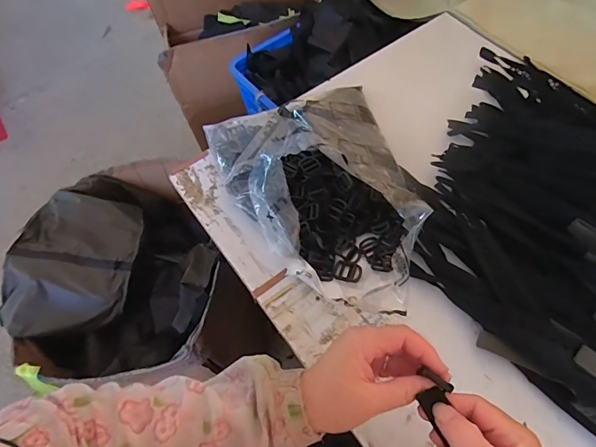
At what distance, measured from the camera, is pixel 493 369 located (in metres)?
0.42

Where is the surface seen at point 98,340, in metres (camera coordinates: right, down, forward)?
(-0.436, 0.258, 0.902)

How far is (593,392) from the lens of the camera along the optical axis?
1.216 feet

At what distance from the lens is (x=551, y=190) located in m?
0.47

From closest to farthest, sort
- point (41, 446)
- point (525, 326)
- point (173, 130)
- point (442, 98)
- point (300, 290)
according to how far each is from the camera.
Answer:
point (41, 446) < point (525, 326) < point (300, 290) < point (442, 98) < point (173, 130)

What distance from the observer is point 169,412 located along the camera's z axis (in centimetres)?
31.9

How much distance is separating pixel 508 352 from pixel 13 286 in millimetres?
889

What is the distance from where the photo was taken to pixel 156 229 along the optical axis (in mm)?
1062

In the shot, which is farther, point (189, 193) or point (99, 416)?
point (189, 193)

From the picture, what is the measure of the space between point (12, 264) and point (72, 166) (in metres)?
0.98

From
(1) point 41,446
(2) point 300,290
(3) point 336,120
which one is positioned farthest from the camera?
(3) point 336,120

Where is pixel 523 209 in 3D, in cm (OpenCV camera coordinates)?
(28.6, -1.8, 47.1)

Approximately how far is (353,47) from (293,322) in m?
0.74

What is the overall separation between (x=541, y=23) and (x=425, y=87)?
0.873 ft

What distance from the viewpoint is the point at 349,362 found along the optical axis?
302 millimetres

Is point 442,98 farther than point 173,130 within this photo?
No

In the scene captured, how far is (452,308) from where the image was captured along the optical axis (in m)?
0.46

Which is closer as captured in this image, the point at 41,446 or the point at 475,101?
the point at 41,446

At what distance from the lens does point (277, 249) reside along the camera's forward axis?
498mm

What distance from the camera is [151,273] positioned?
0.97 meters

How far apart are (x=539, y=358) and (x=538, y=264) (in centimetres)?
11.1

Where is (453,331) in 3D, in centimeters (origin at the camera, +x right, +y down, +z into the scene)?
(18.4, 12.7, 44.5)

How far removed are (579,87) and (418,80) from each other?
0.26 meters
